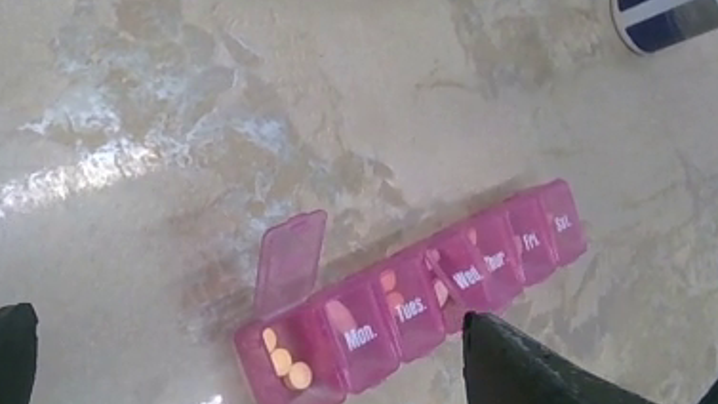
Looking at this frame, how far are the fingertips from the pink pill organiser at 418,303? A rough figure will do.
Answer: 16 cm.
